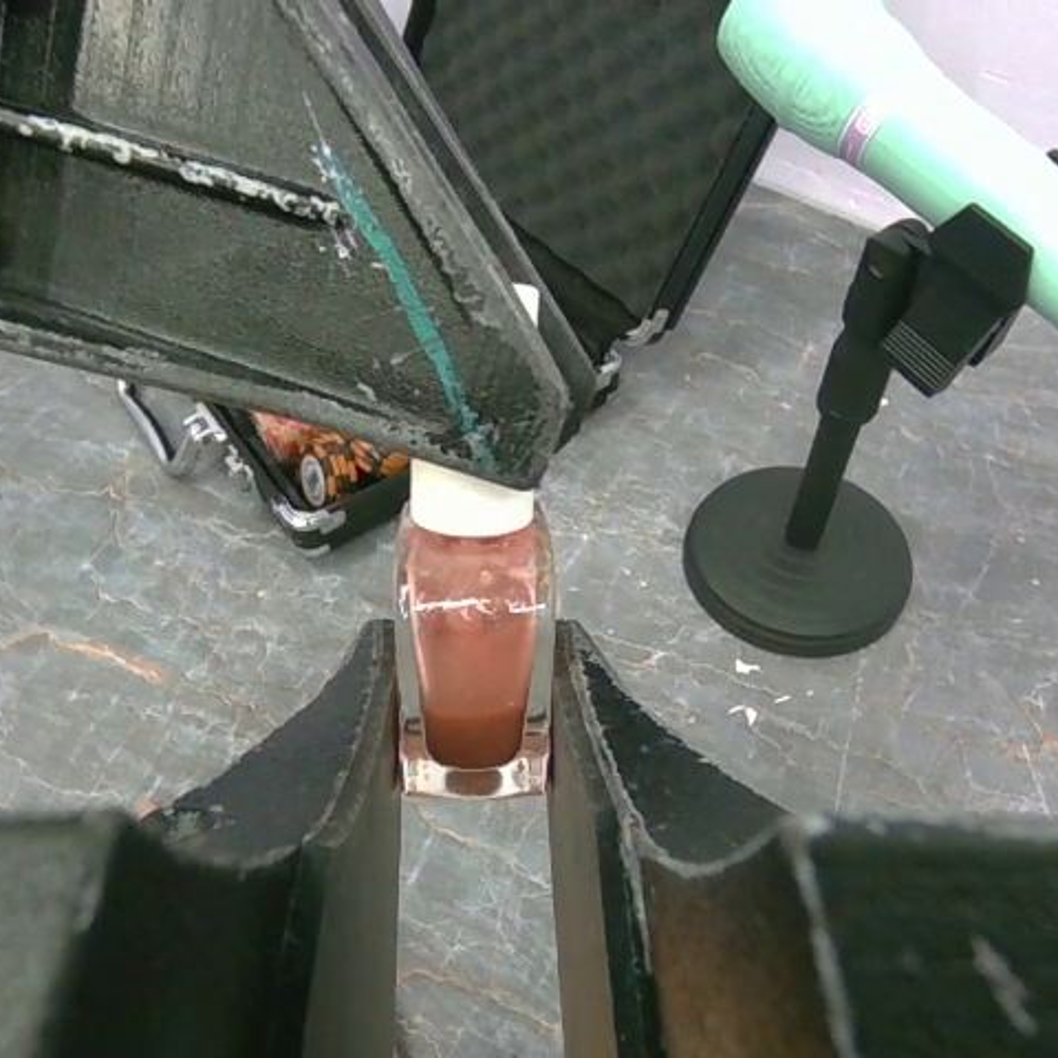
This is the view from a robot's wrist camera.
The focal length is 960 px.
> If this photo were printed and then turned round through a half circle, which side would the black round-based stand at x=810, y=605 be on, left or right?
Left.
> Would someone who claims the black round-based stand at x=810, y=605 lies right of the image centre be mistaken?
No.
